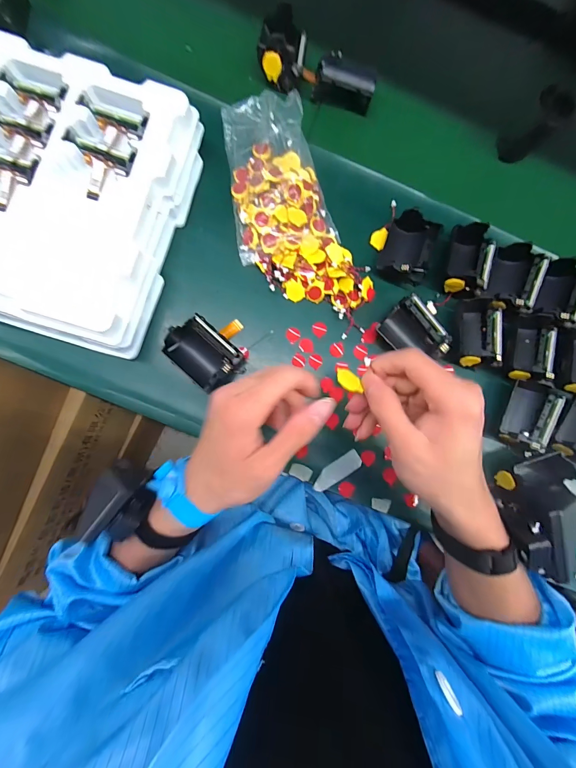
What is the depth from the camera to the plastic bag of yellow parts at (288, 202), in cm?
35.2
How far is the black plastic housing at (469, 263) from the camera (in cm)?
36.2
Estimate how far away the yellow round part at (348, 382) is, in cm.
25.4
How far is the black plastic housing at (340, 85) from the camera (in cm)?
37.3
